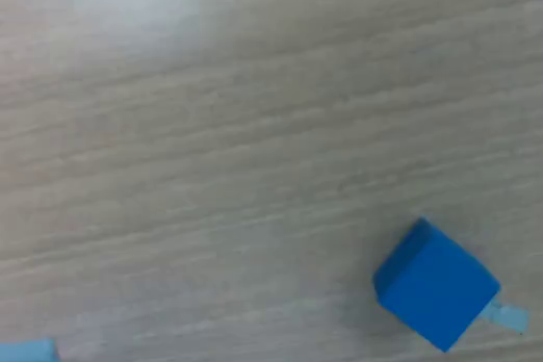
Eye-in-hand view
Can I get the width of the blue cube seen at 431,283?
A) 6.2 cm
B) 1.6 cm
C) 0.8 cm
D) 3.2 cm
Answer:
D
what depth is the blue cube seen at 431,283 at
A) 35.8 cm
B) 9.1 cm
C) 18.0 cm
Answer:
C
